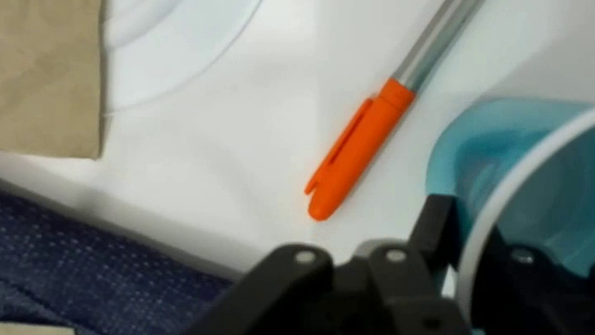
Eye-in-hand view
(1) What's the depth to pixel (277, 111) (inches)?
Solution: Roughly 9.4 in
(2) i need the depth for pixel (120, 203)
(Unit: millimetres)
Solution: Roughly 258 mm
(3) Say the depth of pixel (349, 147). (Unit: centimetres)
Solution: Roughly 23.2 cm
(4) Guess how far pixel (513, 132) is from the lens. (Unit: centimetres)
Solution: Roughly 22.3 cm
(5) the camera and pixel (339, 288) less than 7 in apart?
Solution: Yep
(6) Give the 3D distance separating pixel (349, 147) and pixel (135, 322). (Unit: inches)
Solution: Roughly 4.6 in
